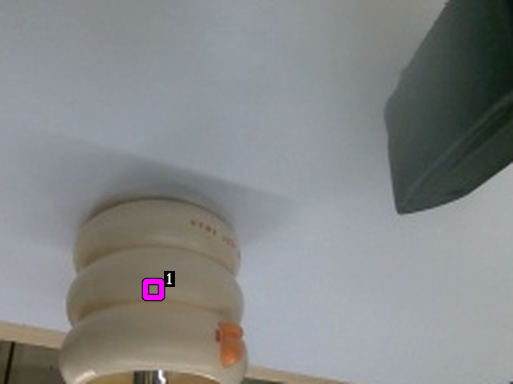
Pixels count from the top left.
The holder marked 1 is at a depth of 0.25 meters.
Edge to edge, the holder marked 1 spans 0.09 meters.
